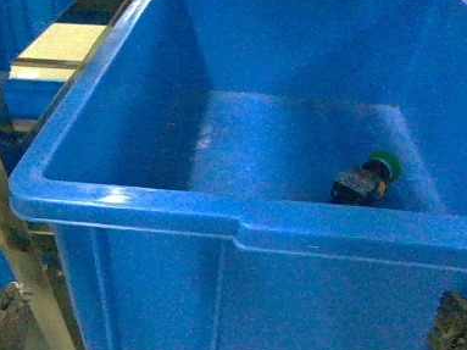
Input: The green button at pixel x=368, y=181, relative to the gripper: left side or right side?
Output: right
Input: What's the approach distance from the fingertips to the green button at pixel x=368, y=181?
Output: about 35.2 cm
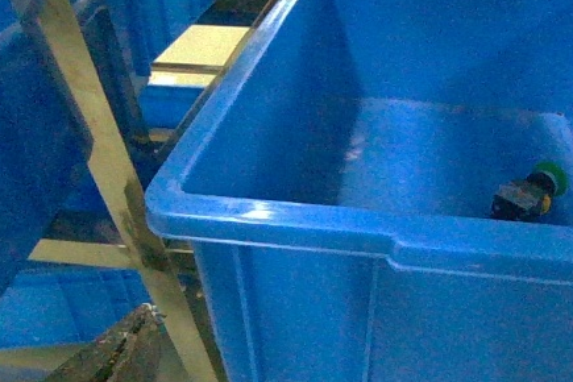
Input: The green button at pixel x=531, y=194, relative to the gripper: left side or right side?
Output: right
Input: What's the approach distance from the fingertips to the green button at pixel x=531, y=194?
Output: about 35.1 cm
